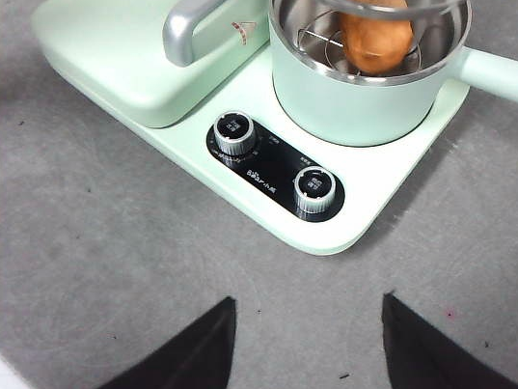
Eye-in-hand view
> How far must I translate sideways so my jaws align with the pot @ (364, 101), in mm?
Best guess: 41 mm right.
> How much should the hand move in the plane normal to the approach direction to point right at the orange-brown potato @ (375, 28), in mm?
Move 52 mm right and 78 mm up.
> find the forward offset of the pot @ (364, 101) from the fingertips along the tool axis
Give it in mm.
I'd say 222 mm.
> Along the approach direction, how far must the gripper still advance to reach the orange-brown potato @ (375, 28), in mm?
About 258 mm, forward only.
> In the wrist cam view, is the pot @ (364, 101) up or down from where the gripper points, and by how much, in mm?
Estimate: 28 mm up.
